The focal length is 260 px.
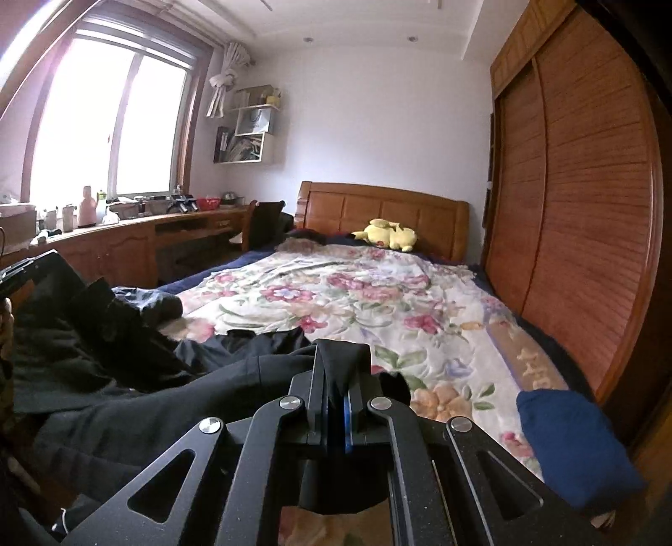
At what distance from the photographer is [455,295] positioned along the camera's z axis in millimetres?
1077

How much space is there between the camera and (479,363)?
1.939 feet

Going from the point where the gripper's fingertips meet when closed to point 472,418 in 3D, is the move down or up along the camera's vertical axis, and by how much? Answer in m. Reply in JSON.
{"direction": "down", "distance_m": 0.228}

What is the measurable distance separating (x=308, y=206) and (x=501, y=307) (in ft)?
5.69

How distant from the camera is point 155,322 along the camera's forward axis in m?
0.64

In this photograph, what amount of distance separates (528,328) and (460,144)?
1696 mm

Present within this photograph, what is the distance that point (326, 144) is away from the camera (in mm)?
2030

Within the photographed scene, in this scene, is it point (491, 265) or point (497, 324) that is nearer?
point (497, 324)

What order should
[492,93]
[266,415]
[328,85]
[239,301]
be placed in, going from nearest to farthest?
[266,415] < [239,301] < [492,93] < [328,85]

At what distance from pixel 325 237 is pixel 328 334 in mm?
1300

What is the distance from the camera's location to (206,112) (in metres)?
1.73

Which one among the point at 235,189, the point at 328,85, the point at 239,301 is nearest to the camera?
the point at 239,301

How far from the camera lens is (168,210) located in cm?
158.0

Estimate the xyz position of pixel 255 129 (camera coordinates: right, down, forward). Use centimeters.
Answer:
(-72.3, -142.2, 195.2)

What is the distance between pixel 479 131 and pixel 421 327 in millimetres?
1917

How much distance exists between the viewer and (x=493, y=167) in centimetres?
138.4

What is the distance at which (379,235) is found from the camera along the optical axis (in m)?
1.82

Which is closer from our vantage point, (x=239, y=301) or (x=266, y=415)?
(x=266, y=415)

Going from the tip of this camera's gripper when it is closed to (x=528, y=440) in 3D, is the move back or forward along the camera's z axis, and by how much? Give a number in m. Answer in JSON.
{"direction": "forward", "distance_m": 0.190}

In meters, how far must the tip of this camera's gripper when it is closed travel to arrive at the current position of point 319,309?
0.77

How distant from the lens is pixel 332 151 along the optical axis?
2.04 metres

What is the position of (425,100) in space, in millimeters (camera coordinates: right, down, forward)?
(776, -1601, 1690)

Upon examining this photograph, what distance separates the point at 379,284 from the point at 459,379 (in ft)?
2.44

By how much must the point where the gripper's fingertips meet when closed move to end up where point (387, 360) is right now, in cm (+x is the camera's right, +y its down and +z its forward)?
(13.0, 14.9, 49.6)

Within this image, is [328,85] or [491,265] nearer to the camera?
[491,265]

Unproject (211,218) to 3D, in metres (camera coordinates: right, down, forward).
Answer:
(-0.948, -0.529, 1.778)

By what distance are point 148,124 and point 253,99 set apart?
1058 mm
